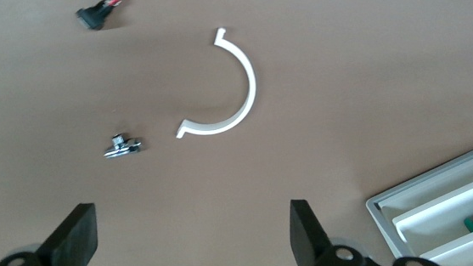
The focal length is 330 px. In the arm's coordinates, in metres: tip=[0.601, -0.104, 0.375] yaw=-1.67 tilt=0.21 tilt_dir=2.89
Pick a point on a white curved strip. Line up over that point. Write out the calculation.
White curved strip: pixel (188, 127)
Spot straight below the gripper: (216, 55)
Gap right in the picture ≈ -0.049 m
Gap up in the picture ≈ -0.116 m
Picture right, in the arm's axes = (cos(yaw), sin(yaw)) = (cos(-1.67), sin(-1.67)) = (-0.099, -0.995)
Picture up, in the arm's axes = (-sin(yaw), cos(yaw)) = (0.995, -0.099)
Move = gap right × picture right + gap up × picture up = -0.049 × (-0.099, -0.995) + (-0.116) × (0.995, -0.099) = (-0.111, 0.060) m
Goal = tip + move = (0.601, -0.104) + (-0.111, 0.060) = (0.490, -0.044) m
Distance to move = √((-0.111)² + 0.060²) = 0.126 m
Lined up before the move (within 0.02 m)? 0.126 ≥ 0.02, so no
